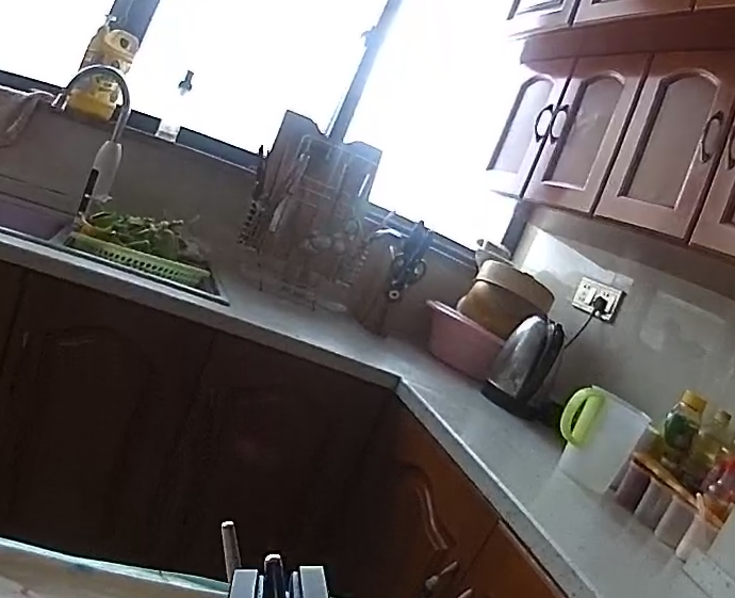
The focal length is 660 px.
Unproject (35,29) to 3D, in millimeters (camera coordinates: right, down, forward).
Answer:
(-879, -800, 1573)

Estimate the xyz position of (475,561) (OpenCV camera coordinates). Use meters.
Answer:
(0.157, 0.354, 0.851)

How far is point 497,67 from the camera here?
78.24 inches

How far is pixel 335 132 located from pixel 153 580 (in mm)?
1624

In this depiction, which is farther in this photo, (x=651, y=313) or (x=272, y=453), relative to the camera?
(x=651, y=313)

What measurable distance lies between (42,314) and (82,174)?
0.573 m

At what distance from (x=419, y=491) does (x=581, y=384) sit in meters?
0.729

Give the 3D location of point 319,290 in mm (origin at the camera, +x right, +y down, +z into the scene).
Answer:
(-117, -21, 1600)

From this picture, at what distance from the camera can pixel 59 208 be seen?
1463 millimetres

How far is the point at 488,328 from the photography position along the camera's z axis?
5.300 feet

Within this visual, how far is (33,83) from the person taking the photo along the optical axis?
1556 millimetres

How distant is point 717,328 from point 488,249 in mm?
791

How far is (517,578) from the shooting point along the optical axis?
0.766 metres

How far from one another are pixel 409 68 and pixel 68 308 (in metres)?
1.299

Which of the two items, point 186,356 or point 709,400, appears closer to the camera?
point 186,356

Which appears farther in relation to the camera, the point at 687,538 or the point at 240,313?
the point at 240,313

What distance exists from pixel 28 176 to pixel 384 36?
3.527 ft

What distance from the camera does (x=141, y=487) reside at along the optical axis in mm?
1168

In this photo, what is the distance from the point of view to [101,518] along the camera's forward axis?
115.7 centimetres

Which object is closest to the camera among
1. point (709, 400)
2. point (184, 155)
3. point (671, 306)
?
point (709, 400)

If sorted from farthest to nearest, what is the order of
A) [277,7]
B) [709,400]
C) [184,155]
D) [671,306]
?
1. [277,7]
2. [184,155]
3. [671,306]
4. [709,400]

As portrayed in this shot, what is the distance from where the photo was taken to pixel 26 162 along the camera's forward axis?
1.443 metres

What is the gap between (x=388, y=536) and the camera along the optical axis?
1073 mm
